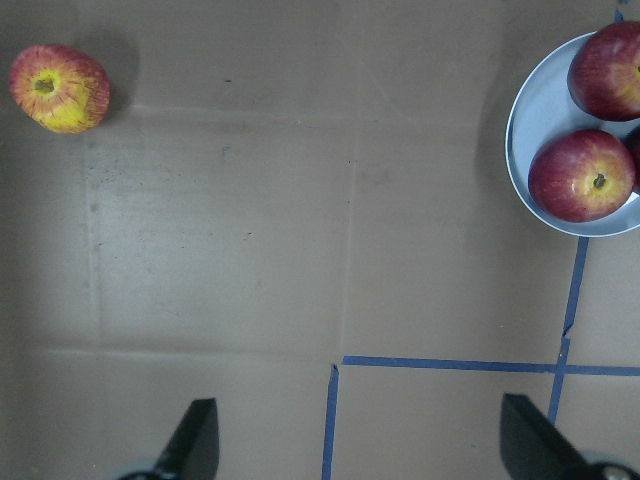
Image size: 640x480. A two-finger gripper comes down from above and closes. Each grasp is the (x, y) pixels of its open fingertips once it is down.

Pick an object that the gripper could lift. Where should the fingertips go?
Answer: [[63, 144], [74, 35]]

